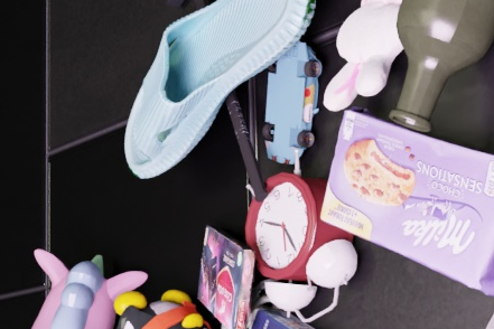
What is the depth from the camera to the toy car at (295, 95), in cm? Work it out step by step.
Edges: (298, 41), (286, 164)
Physical size across the line of sight ≈ 11.0 cm
Size in pixels = √((298 − 286)² + (164 − 41)²) = 124 px
Focal length ≈ 1030 px
Depth = focal length × physical size / size in pixels = 1030 × 11.0 / 124 = 91.4 cm
